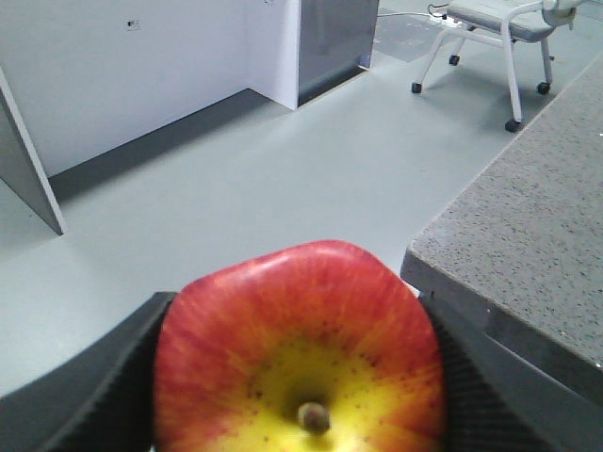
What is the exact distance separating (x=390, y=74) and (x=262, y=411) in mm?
2613

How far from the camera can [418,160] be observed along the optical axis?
1947mm

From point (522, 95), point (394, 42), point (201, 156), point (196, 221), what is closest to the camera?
point (196, 221)

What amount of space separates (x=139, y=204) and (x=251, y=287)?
66.06 inches

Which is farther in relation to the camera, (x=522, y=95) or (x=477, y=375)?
(x=522, y=95)

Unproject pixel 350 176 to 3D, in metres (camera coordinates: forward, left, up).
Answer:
(1.846, -0.200, 0.137)

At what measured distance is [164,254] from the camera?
1.503m

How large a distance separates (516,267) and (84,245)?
1426 mm

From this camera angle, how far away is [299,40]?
78.92 inches

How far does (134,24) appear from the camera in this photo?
1.736 m

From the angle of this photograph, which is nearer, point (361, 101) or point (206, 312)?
point (206, 312)

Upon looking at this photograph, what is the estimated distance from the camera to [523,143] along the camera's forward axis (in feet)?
1.822

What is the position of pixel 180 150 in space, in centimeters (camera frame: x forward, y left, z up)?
(193.5, 49.5, 25.2)

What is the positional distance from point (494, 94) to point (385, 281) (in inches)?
102.23

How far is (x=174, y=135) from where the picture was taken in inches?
79.75

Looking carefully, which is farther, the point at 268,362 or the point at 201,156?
the point at 201,156

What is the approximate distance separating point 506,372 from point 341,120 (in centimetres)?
213.6

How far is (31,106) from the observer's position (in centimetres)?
159.9

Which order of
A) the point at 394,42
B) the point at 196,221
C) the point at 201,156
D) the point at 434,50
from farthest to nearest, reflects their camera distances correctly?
the point at 394,42
the point at 434,50
the point at 201,156
the point at 196,221

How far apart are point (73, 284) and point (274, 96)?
128.9cm

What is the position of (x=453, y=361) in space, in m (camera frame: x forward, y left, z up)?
(0.090, -0.030, -0.029)

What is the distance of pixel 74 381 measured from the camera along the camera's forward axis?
0.252 ft

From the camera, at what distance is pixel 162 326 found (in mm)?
96
